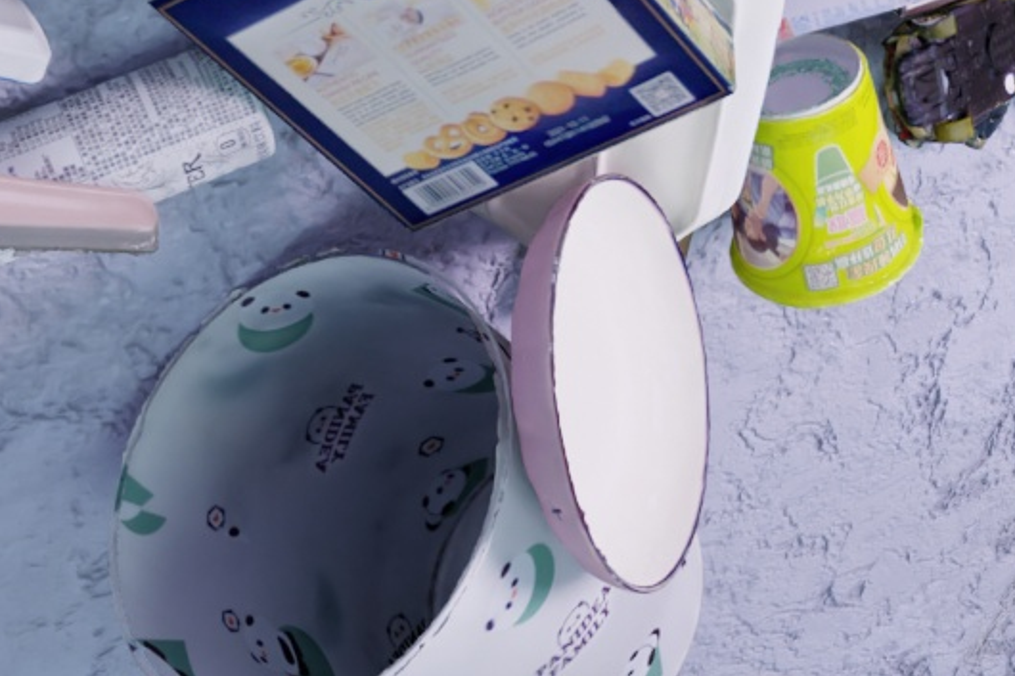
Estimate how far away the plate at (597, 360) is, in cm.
81.9
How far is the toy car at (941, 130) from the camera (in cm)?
104.6
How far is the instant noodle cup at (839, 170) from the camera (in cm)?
96.5
